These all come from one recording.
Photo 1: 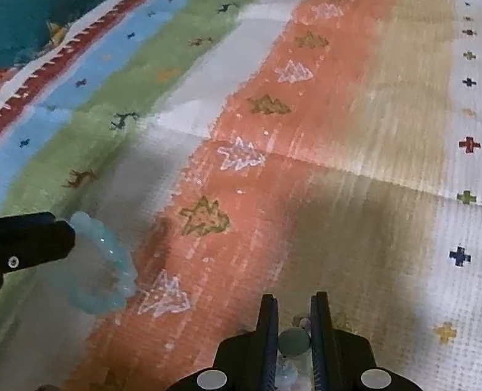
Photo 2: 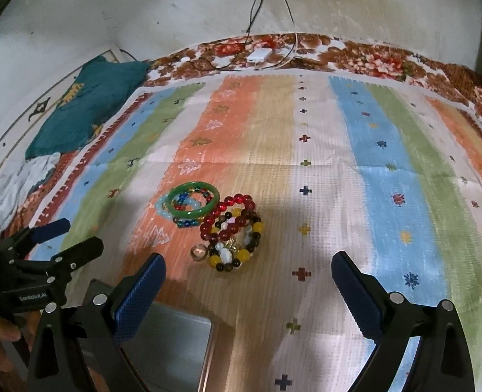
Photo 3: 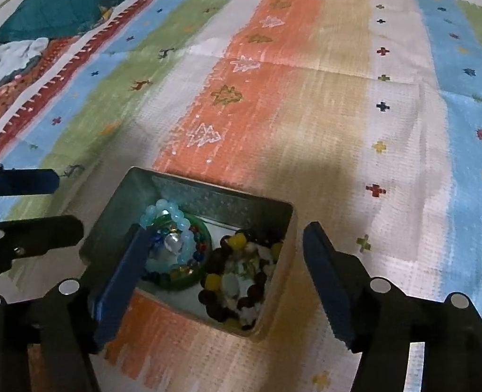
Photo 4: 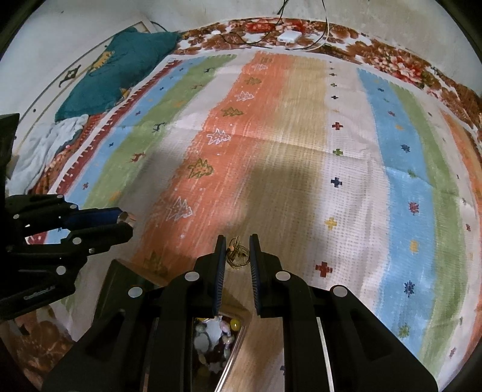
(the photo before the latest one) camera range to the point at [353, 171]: 26.7 centimeters
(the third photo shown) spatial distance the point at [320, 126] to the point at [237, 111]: 9.8 centimeters
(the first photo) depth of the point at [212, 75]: 40.9 centimeters
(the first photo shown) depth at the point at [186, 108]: 37.9 centimeters
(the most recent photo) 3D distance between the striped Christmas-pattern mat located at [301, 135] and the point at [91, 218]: 29.1 centimeters
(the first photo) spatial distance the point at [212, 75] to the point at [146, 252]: 22.1 centimeters
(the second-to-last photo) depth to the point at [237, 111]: 33.0 centimeters
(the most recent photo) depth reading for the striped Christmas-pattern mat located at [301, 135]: 26.9 centimeters
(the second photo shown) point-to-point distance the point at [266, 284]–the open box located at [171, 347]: 11.6 centimeters
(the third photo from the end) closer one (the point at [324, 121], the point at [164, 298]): the point at [164, 298]
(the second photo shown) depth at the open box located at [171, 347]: 11.9 centimeters
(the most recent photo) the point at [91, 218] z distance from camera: 11.5 centimeters
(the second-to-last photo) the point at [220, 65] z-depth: 38.0 centimeters
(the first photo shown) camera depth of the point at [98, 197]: 32.4 centimeters
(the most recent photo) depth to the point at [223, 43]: 55.8 centimeters
